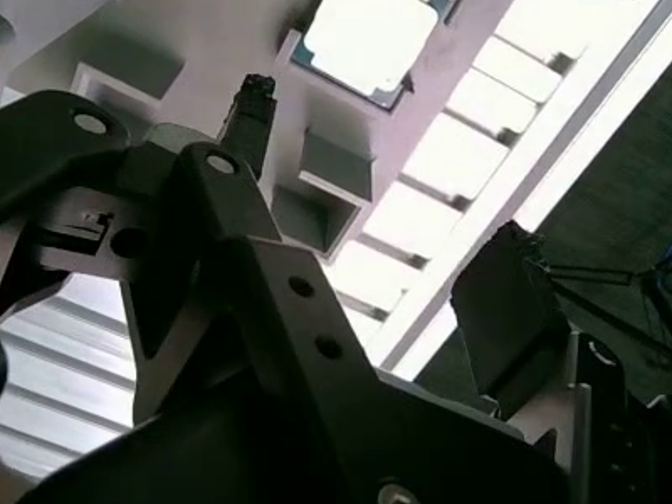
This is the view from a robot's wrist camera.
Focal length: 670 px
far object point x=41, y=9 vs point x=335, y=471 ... point x=41, y=9
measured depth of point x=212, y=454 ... 7 cm
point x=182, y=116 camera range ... 30 cm
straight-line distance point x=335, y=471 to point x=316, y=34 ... 22 cm
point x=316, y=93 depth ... 29 cm
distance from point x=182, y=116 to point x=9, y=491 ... 25 cm
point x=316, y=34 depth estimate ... 26 cm
